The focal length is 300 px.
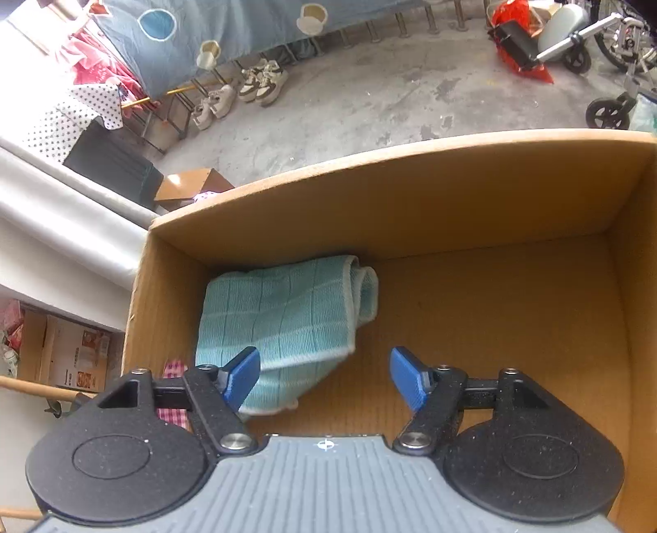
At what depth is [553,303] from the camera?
183 millimetres

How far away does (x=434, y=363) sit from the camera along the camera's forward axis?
207mm

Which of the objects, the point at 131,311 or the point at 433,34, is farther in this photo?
the point at 433,34

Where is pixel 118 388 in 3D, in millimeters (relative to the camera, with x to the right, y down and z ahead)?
(-60, 32, 70)

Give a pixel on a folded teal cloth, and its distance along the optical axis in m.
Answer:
(283, 315), 0.228 m

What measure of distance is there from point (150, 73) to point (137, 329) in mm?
1714

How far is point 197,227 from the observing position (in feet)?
0.685

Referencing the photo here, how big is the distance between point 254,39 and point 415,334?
151.6cm

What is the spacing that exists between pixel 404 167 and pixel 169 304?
7.64 inches

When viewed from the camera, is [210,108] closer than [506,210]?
No

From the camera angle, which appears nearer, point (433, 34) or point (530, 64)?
point (530, 64)

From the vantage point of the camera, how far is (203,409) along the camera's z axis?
6.9cm

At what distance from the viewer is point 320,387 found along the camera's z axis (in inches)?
9.22

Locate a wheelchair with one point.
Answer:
(607, 48)

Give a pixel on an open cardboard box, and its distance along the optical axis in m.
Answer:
(410, 188), 0.165 m

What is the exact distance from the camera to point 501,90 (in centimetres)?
78.7

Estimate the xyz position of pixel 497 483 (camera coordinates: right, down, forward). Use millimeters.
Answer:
(32, 38, 41)

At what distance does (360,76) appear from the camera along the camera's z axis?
3.467 feet

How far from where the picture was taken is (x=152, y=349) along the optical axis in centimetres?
19.9

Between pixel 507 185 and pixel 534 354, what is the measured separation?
12.1 cm
